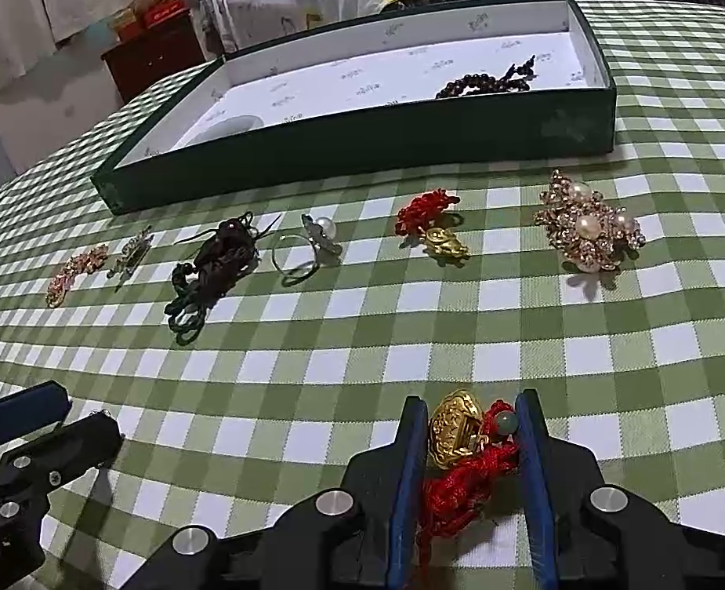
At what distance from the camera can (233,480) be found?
0.144 metres

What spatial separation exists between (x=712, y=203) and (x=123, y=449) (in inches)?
10.22

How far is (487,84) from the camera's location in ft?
0.841

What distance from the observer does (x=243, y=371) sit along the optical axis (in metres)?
0.175

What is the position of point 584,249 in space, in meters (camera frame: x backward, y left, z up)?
(-0.147, -0.073, 0.015)

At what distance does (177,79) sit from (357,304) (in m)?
0.649

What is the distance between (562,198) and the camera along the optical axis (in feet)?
0.536

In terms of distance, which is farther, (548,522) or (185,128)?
(185,128)

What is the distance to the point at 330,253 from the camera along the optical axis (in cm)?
20.6

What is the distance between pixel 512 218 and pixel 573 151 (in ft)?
0.175

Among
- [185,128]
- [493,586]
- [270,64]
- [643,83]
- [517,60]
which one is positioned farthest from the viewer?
[270,64]

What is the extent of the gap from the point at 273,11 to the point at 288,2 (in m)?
0.150

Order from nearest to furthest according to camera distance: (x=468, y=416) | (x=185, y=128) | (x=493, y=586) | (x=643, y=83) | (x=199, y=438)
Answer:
(x=493, y=586), (x=468, y=416), (x=199, y=438), (x=643, y=83), (x=185, y=128)

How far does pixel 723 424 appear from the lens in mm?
102

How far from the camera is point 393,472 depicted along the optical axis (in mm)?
86

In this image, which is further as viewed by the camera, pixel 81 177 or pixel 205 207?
pixel 81 177

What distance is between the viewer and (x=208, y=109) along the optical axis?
411mm

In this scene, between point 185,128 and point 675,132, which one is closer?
point 675,132

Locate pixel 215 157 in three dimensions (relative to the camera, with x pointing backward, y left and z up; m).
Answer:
(-0.255, 0.085, 0.075)

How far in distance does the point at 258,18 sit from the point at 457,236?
1.242 metres

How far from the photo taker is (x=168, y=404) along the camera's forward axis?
17.6 cm

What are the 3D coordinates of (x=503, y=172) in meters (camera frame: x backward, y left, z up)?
(-0.211, -0.064, 0.057)

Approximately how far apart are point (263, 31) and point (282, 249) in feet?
3.839
